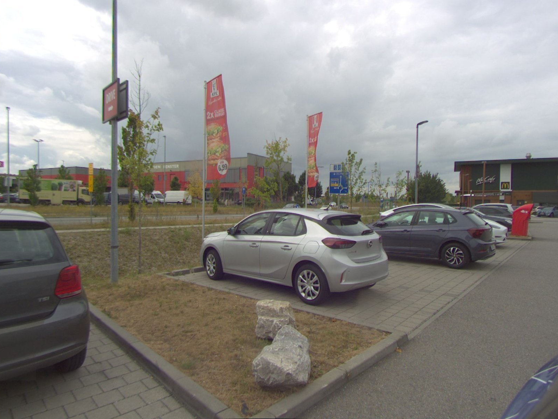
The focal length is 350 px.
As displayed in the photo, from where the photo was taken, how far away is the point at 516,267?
857 centimetres

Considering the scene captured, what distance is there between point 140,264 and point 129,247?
2.94 m

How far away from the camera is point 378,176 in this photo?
28141 millimetres

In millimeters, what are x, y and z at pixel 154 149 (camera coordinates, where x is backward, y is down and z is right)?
(-11042, -1866, -4038)

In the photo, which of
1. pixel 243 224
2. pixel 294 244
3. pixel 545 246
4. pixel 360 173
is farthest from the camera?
pixel 360 173

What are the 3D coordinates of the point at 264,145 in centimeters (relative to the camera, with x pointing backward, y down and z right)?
(-1632, -293, -69)

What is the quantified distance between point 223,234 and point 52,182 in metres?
44.7

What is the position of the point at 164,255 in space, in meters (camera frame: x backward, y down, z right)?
(-14.43, 1.88, -4.83)

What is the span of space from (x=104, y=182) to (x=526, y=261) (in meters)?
45.6

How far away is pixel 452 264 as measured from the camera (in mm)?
8680

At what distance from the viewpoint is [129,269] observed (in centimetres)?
1280

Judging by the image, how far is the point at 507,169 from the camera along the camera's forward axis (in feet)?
210

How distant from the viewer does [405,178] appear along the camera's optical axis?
32147 mm

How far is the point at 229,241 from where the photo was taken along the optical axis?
672cm

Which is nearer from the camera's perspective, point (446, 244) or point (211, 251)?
point (211, 251)

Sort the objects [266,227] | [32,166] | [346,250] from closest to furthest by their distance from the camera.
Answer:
[346,250]
[266,227]
[32,166]

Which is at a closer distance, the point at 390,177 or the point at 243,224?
the point at 243,224

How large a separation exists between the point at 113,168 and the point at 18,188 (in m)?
44.7

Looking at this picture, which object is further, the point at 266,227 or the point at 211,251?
the point at 211,251

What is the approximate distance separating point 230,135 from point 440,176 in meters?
49.2

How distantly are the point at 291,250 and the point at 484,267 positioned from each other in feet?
18.4

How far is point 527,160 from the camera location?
62748 millimetres

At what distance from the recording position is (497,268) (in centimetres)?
847
